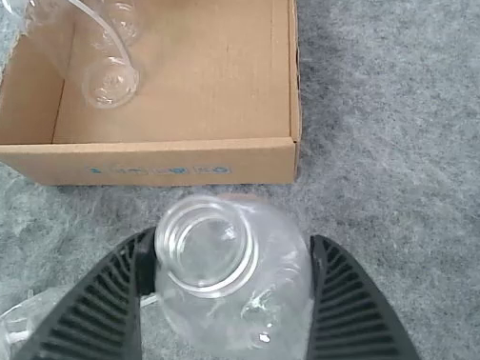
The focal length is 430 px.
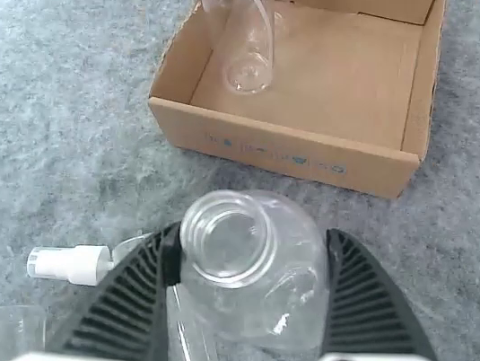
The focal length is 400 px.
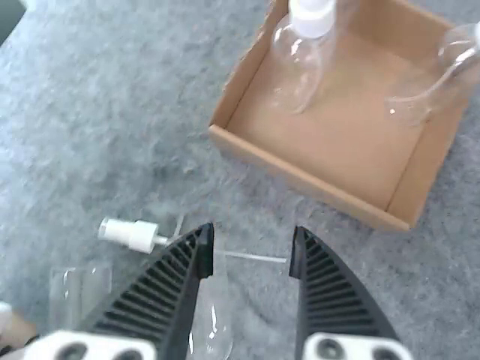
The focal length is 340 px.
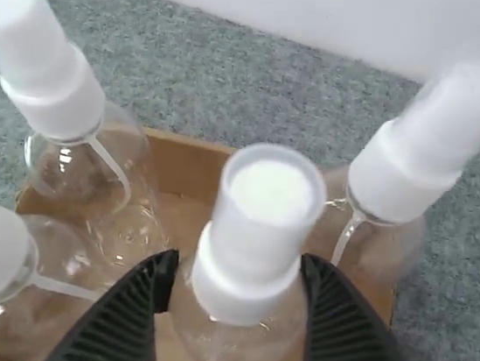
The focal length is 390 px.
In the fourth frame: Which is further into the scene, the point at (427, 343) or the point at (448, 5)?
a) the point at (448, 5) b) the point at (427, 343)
a
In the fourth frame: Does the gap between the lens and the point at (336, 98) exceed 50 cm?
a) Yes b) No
b
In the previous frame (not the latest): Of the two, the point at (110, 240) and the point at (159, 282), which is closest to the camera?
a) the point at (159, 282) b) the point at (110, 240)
a
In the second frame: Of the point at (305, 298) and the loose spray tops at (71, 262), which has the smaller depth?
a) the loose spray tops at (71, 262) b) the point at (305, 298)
b
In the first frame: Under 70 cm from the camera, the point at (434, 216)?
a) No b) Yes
b
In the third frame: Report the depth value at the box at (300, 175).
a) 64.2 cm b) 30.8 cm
b
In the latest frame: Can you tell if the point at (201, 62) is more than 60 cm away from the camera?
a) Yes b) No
b
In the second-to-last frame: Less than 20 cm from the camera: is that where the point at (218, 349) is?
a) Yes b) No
b
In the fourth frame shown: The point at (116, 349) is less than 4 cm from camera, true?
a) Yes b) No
b
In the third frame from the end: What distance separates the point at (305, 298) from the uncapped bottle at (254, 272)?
1.7 cm
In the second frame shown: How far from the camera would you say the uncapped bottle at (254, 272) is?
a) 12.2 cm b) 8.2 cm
a
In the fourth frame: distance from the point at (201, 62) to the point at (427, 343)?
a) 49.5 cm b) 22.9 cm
b
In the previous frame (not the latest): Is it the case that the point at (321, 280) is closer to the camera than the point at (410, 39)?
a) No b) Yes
b
